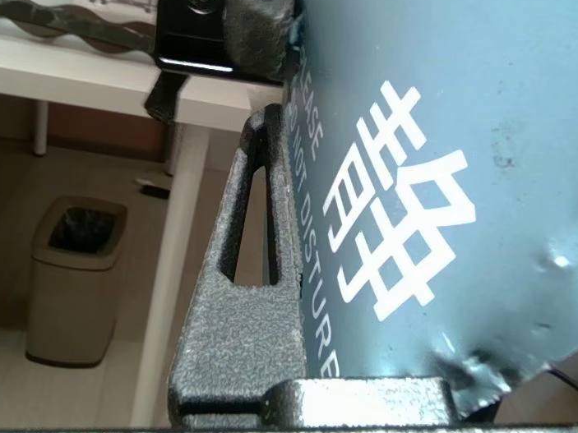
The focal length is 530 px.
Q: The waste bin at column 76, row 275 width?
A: 16.6cm
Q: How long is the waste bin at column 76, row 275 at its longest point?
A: 35.9cm
